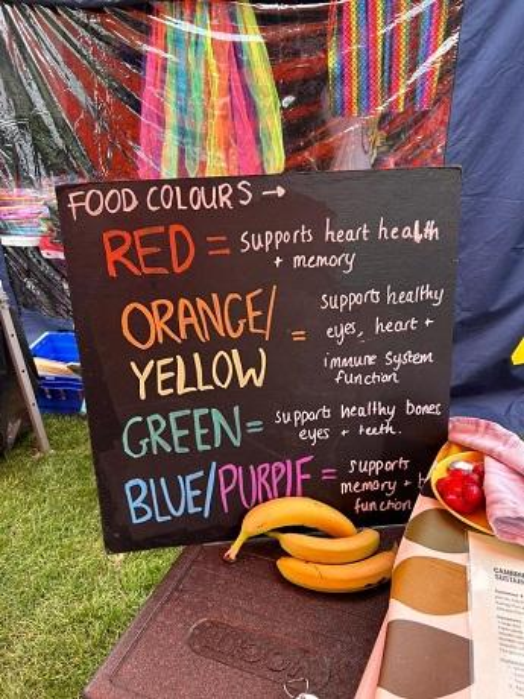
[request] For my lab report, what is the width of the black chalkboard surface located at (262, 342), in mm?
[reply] 493 millimetres
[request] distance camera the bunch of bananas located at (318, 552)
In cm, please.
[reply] 131.6 centimetres
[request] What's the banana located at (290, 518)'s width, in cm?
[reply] 3.5 centimetres
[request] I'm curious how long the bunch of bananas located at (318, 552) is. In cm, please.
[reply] 19.8 centimetres
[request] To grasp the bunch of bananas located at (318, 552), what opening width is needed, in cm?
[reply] 10.7 centimetres
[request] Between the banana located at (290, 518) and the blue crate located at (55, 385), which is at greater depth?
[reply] the blue crate
